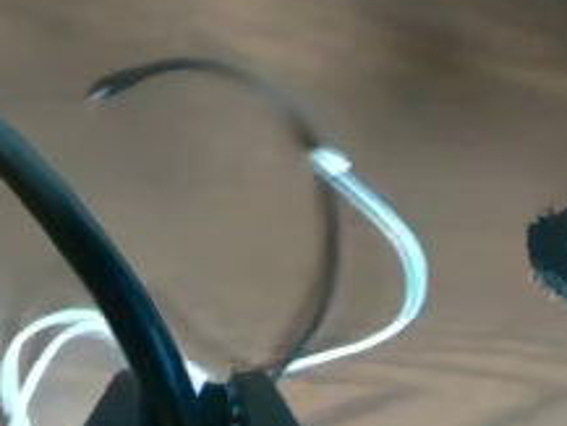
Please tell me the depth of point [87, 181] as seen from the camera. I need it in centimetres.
42.1 centimetres
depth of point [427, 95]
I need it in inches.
20.5 inches
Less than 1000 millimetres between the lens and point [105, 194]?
Yes
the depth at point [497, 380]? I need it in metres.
0.503 metres
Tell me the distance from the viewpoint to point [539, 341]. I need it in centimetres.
52.1 centimetres
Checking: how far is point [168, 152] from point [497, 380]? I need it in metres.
0.226 metres
